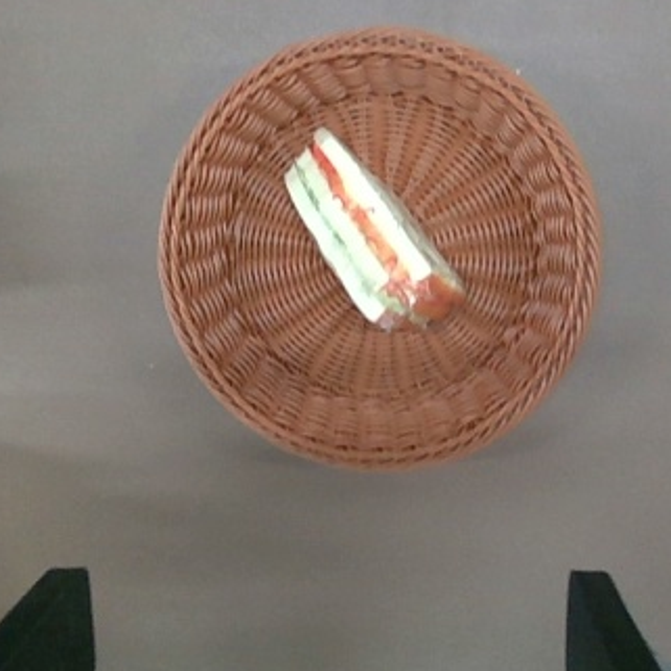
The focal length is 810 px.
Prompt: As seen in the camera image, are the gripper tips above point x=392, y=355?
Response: No.

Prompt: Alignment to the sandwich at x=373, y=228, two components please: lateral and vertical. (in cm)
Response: Lining the jaws up with the sandwich at x=373, y=228 requires a translation of 0.0 cm right and 5.4 cm up.

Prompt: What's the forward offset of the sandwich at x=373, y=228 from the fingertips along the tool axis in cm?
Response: The sandwich at x=373, y=228 lies ahead of the gripper tips, along the gripper axis, by 33.6 cm.

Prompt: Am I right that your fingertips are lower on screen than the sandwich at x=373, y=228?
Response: Yes.

